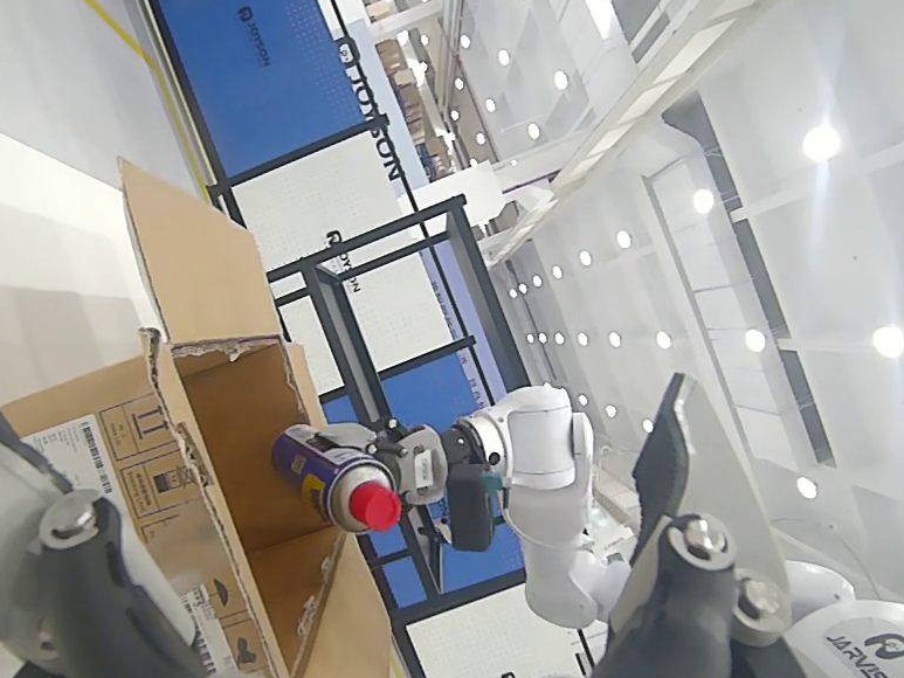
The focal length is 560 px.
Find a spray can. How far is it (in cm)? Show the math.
Location: (340, 482)
Edges: (320, 513), (353, 447)
Apparent span = √((353 − 320)² + (513 − 447)²) = 74 px
Real span ≈ 6.1 cm
Distance from the camera = focal length × real span / apparent span = 560 × 6.1 / 74 = 46.2 cm
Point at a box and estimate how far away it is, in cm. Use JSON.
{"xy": [226, 384], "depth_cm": 59.4}
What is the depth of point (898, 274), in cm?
386.9
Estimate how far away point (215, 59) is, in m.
3.39
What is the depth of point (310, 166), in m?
3.38
